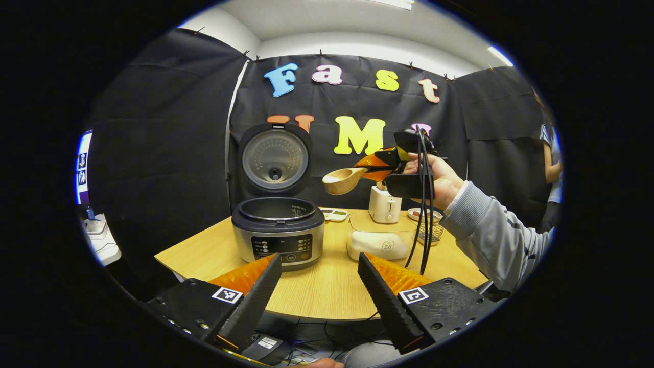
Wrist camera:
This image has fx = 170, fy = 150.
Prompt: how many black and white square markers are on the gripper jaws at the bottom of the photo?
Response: two

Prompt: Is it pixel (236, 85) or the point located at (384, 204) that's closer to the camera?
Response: The point located at (384, 204)

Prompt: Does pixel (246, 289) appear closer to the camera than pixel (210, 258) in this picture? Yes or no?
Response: Yes

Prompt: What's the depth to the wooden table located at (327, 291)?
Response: Around 265 mm

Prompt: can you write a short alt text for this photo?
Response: a fisheye view of a wooden table with kitchen items on it, in front of a black backdrop with colorful letters.

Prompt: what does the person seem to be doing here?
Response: they seem to be using a hand-held gripper to move a wooden scoop near an open rice cooker.

